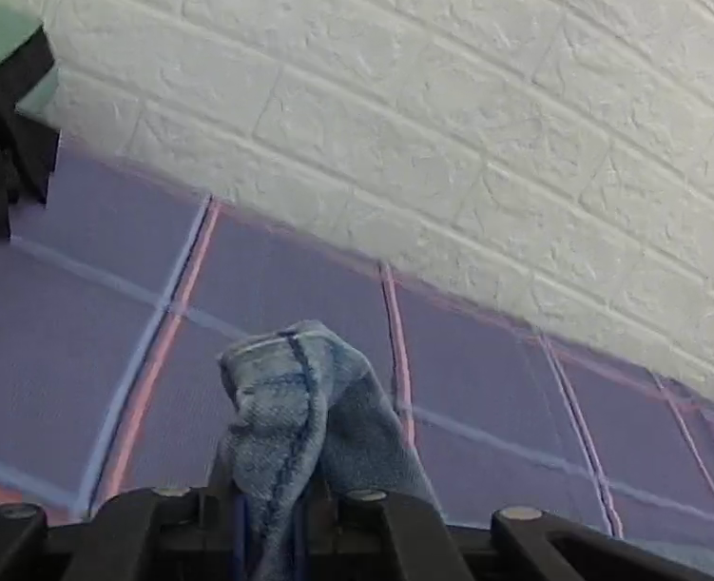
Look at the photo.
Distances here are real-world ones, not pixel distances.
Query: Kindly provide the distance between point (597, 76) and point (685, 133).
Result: 4.3 inches
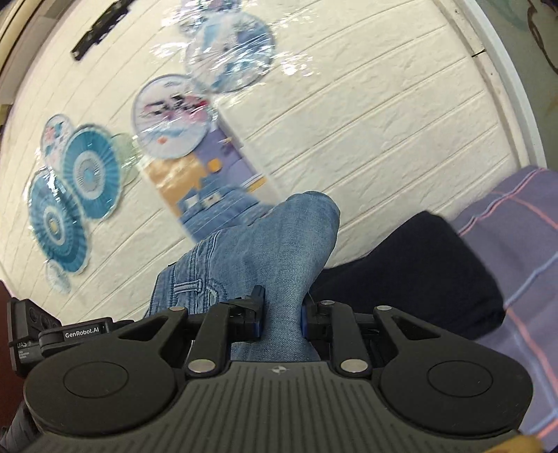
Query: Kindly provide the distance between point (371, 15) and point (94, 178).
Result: 27.9 inches
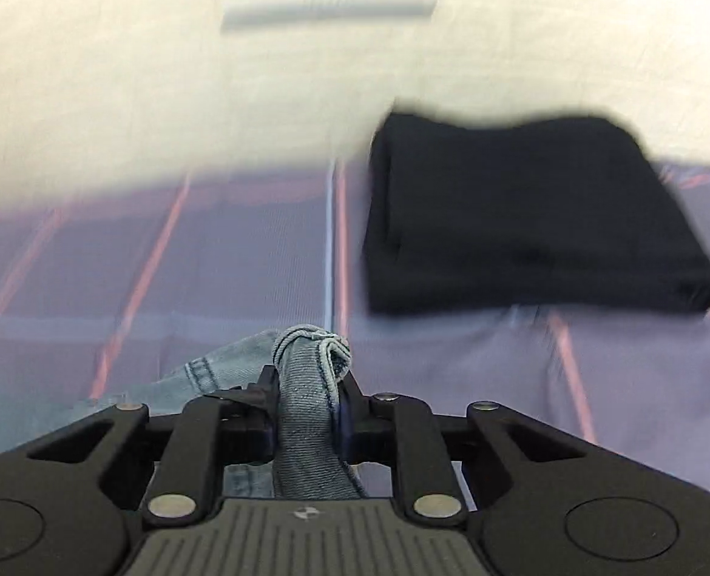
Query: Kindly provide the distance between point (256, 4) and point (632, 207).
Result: 15.1 inches
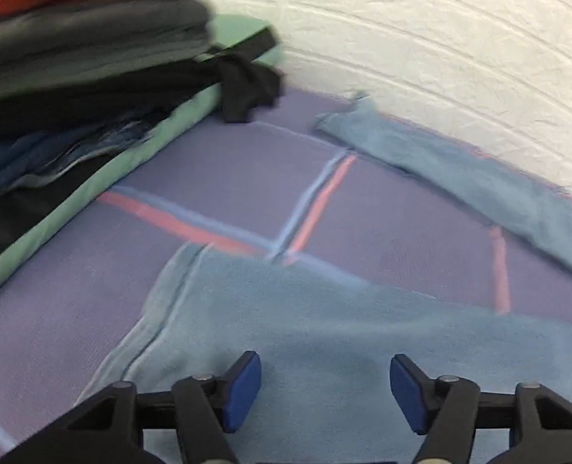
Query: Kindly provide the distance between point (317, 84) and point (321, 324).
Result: 17.4 inches
